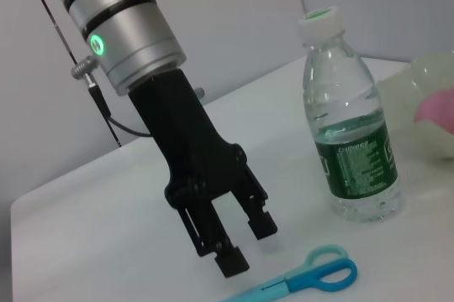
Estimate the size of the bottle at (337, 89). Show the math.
True size: about 18.0 cm
Edges: (317, 10), (372, 220)
Size in the image = sqrt((372 - 317)^2 + (220 - 10)^2) = 217 px
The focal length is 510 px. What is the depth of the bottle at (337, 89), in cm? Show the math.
Distance from the camera = focal length * true size / size in the image = 510 * 18.0 / 217 = 42.3 cm
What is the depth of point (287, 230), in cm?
47.9
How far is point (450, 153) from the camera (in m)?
0.45
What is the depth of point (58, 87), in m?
0.84
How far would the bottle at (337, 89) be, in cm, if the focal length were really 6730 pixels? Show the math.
Distance from the camera = focal length * true size / size in the image = 6730 * 18.0 / 217 = 558.2 cm
